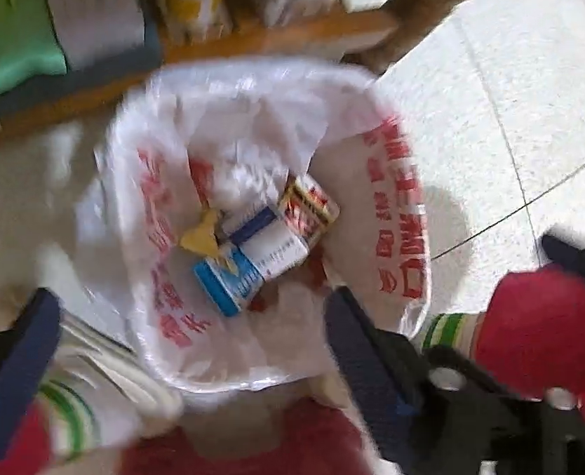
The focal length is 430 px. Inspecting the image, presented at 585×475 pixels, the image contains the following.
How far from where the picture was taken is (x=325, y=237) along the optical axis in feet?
1.571

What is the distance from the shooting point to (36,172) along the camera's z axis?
44.4 cm

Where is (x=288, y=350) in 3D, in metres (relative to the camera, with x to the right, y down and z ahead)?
(0.000, 0.085, 0.320)

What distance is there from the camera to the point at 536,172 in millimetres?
644

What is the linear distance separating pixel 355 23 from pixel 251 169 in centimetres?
19.0

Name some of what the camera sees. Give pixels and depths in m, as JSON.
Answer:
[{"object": "white bag", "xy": [349, 223], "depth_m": 0.426}]

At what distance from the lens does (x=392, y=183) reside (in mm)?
345

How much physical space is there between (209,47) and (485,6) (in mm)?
566

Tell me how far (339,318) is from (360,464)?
1.198ft

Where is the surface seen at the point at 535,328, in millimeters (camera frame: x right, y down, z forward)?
(200, 77, 304)

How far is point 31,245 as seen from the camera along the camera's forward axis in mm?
444

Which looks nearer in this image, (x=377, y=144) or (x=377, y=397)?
(x=377, y=397)

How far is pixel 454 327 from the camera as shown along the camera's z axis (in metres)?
0.381

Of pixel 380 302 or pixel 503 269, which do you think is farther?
pixel 503 269

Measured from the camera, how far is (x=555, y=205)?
25.83 inches

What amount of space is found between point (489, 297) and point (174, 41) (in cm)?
56.1

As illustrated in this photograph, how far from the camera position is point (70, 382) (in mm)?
340

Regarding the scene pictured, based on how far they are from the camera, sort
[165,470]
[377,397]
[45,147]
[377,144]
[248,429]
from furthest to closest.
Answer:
[248,429] → [45,147] → [165,470] → [377,144] → [377,397]
